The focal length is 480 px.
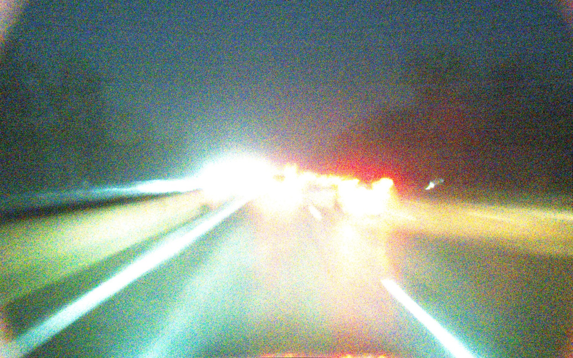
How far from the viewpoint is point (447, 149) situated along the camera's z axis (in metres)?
75.3

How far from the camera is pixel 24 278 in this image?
623 cm

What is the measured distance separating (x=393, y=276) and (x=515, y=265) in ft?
8.76

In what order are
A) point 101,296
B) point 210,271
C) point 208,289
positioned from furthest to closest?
point 210,271 > point 208,289 > point 101,296

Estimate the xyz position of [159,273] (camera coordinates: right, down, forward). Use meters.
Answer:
(-2.06, 1.46, 7.56)

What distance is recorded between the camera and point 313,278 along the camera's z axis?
739 cm

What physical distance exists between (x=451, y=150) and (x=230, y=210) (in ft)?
196

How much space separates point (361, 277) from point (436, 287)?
1152mm

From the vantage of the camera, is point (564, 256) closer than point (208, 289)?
No

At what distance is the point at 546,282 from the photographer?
7.28m

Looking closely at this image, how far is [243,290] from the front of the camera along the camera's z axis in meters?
6.53

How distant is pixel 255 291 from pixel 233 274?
50.1 inches

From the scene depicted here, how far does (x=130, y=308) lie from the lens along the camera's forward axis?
5587mm

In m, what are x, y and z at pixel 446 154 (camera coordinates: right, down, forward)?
(24.35, -3.24, 75.42)

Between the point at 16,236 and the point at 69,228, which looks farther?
the point at 69,228

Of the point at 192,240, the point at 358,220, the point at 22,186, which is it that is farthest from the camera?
the point at 22,186

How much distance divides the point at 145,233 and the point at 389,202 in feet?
32.1

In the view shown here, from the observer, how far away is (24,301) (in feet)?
19.2

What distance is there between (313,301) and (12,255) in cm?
385

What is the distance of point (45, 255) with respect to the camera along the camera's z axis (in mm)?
6933

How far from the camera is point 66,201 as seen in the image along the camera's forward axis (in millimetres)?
12403

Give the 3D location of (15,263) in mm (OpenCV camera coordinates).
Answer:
(-3524, 1065, 6156)

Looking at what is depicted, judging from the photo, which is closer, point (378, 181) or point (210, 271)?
point (210, 271)
